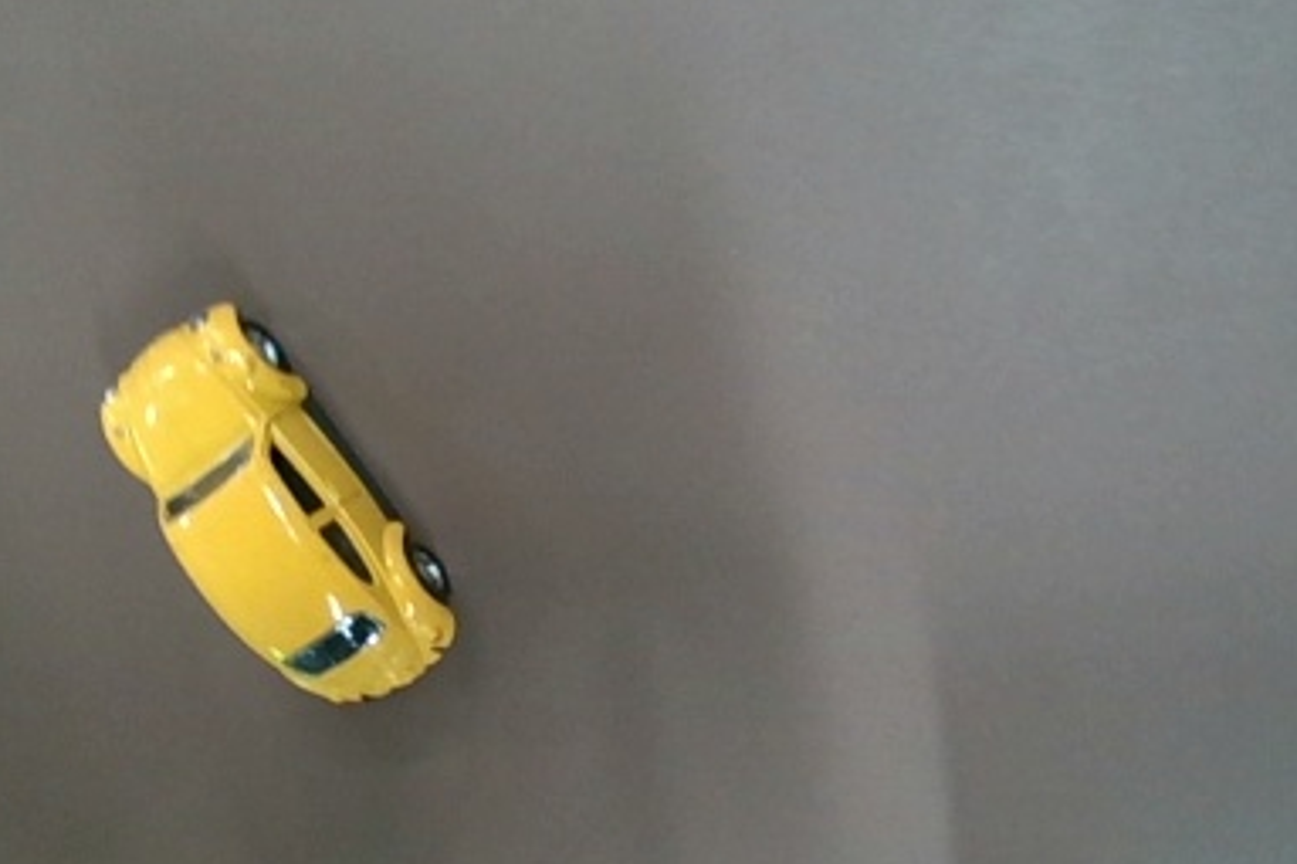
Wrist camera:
Operator: How wide does the hand have to open to take the yellow beetle car at 279,526 (m)?
Robot: 0.050
Operator: Measure the yellow beetle car at 279,526 for me, longest side. In m, please.
Robot: 0.105
Operator: From this vantage point, how far off is the yellow beetle car at 279,526 (m)?
Robot: 0.312
